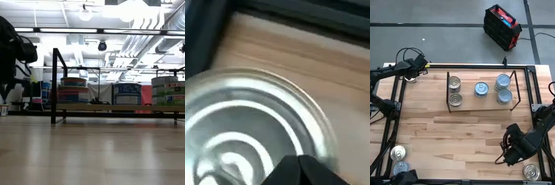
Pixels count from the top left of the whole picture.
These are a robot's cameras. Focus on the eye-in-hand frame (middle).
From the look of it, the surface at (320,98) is 0.18 m from the camera.
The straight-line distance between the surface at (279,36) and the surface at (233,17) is 0.03 m.
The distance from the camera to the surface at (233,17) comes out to 0.20 m.
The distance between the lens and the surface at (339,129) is 0.18 m.
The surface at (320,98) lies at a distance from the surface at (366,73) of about 0.03 m.
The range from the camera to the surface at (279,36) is 0.20 m.
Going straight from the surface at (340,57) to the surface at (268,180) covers 0.12 m.
